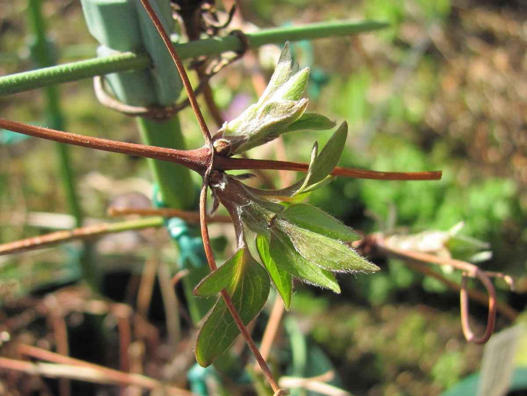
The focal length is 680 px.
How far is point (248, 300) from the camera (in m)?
0.162
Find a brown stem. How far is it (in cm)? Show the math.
Position in the image: (304, 168)
Opposite edges: (214, 161), (440, 177)
Size in the image = √((440 − 214)² + (177 − 161)²) = 227 px
Physical size ≈ 5.5 cm
Depth = focal length × physical size / size in the image = 680 × 5.5 / 227 = 16.5 cm
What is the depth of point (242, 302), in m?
0.162
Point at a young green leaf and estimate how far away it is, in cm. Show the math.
Position in the image: (243, 303)
Opposite edges: (200, 365), (260, 266)
Size in the image = √((260 − 200)² + (365 − 266)²) = 116 px
Physical size ≈ 2.7 cm
Depth = focal length × physical size / size in the image = 680 × 2.7 / 116 = 15.8 cm
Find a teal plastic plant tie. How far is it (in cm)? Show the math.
Position in the image: (182, 237)
Opposite edges: (153, 184), (200, 267)
Size in the image = √((200 − 153)² + (267 − 184)²) = 95 px
Physical size ≈ 2.8 cm
Depth = focal length × physical size / size in the image = 680 × 2.8 / 95 = 20.0 cm
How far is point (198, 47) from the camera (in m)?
0.169
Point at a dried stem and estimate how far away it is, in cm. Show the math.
Position in the image: (463, 292)
Opposite edges: (376, 234), (495, 318)
Size in the image = √((495 − 376)² + (318 − 234)²) = 146 px
Physical size ≈ 4.1 cm
Depth = focal length × physical size / size in the image = 680 × 4.1 / 146 = 19.1 cm
